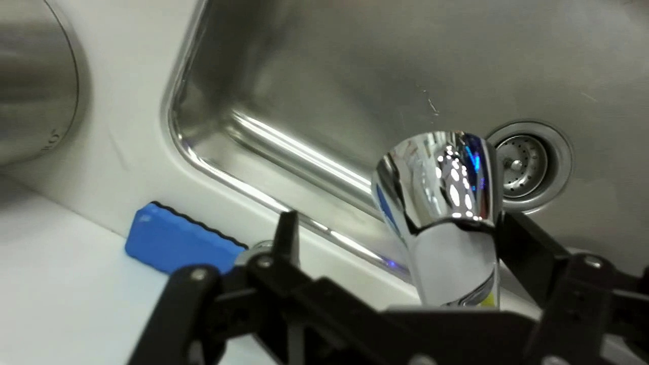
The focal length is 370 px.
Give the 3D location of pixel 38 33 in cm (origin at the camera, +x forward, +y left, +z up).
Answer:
(29.2, 22.6, 11.9)

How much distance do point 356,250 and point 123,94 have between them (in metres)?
0.26

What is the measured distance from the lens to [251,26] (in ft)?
1.31

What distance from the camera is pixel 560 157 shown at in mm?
445

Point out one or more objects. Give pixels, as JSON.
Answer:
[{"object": "tap", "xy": [440, 183]}]

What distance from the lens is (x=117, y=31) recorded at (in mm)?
314

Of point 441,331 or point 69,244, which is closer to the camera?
point 441,331

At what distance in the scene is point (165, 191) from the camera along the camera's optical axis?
354mm

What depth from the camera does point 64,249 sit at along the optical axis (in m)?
0.34

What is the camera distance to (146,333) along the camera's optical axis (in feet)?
0.28

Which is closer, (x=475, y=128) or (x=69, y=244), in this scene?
(x=69, y=244)

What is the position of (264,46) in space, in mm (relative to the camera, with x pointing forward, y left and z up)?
(422, 71, 156)

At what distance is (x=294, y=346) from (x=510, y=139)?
1.404 ft

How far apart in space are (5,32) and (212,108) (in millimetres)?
175

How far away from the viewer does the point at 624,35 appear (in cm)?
39.3

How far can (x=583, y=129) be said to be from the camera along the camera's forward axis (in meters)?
0.43

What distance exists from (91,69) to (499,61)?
0.41m

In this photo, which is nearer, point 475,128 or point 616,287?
point 616,287
